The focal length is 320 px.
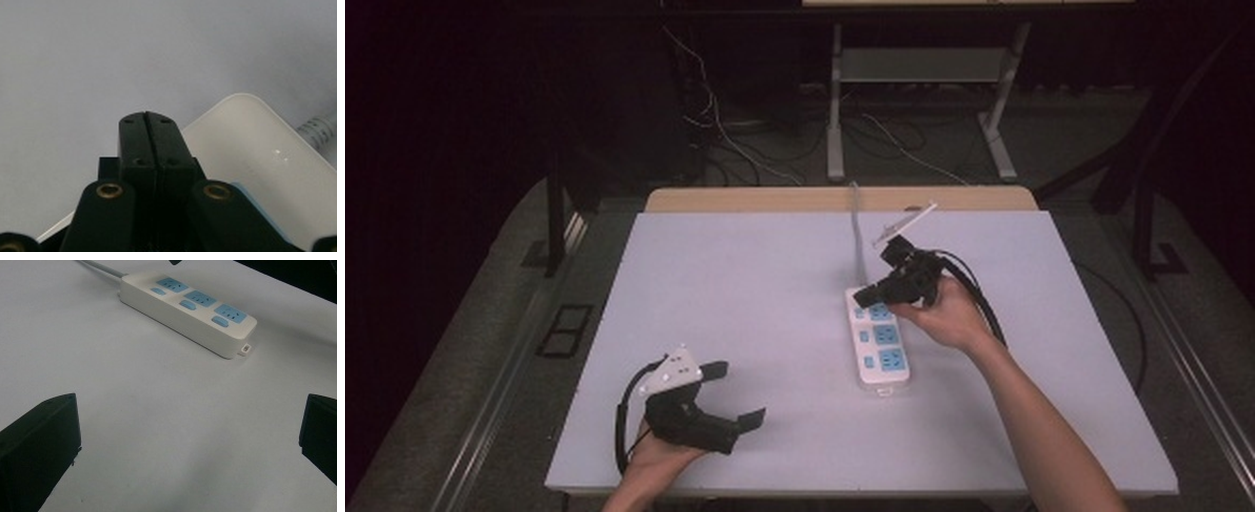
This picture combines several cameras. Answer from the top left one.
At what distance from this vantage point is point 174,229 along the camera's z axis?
0.081m

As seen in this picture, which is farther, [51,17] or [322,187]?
[51,17]

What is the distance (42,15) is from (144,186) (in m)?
0.193

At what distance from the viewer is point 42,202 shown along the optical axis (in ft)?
0.578

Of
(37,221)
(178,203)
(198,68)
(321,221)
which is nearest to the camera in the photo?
(178,203)

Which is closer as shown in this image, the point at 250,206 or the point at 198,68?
the point at 250,206

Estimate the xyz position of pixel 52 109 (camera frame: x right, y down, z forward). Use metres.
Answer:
(-0.073, -0.011, 0.196)

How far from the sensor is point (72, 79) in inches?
7.93

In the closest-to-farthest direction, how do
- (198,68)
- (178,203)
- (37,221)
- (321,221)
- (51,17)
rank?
(178,203) < (321,221) < (37,221) < (198,68) < (51,17)

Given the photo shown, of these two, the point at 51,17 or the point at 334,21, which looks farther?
the point at 51,17

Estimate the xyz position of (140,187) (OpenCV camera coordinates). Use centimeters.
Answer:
(-0.7, 1.5, 7.8)

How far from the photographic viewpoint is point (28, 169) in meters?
0.184

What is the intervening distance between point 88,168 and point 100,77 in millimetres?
58

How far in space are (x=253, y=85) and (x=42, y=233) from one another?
0.142m

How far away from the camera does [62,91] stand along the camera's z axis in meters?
0.199

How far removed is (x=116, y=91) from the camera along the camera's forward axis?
0.195 m

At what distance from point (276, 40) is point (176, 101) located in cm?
6.7

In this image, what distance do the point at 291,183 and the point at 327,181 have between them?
0.013m

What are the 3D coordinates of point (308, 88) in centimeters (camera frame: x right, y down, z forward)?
(7.2, -2.0, 18.4)

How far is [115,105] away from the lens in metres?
0.192

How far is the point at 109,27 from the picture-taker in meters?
0.212

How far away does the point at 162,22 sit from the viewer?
0.684 ft
